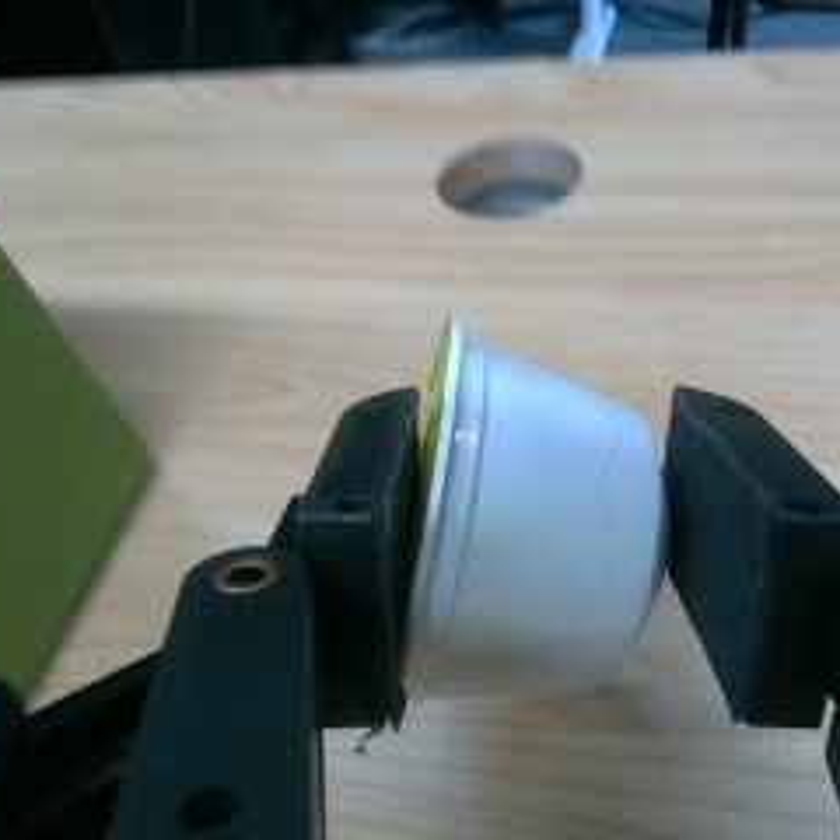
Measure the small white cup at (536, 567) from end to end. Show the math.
True span ≈ 3.5 cm
Edges: (528, 692), (550, 377)
Span in pixels = √((550 − 528)² + (692 − 377)²) = 316 px
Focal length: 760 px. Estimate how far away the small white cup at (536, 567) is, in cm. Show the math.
Distance = focal length × true span ÷ span in pixels = 760 × 3.5 ÷ 316 = 8.4 cm
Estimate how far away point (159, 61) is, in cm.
135.6
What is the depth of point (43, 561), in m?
0.158
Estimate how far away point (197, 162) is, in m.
0.299
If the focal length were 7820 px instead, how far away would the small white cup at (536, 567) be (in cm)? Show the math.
Distance = focal length × true span ÷ span in pixels = 7820 × 3.5 ÷ 316 = 86.6 cm
